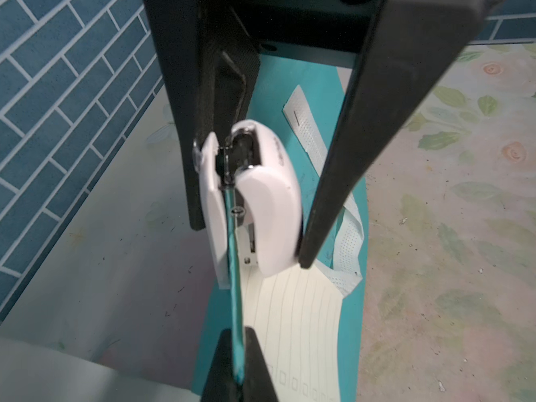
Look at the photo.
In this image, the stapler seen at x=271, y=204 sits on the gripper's right.
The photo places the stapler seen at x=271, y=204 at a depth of 8.8 centimeters.
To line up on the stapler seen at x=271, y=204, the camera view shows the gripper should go up.
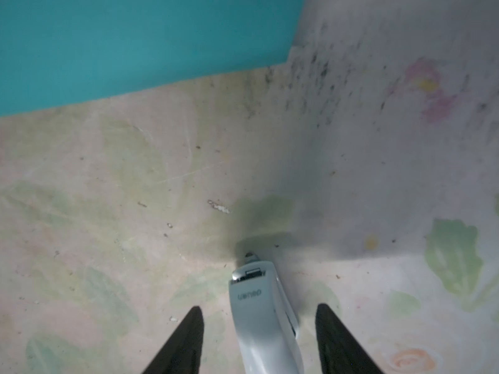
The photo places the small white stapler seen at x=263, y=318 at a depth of 8.9 centimeters.
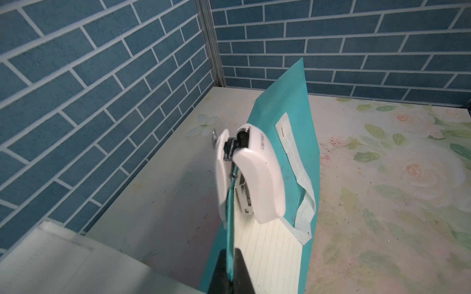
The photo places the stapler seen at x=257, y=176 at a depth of 9.6 centimeters.
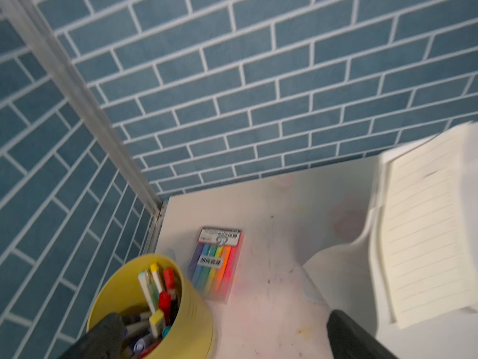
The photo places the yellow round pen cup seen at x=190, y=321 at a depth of 24.8 centimeters.
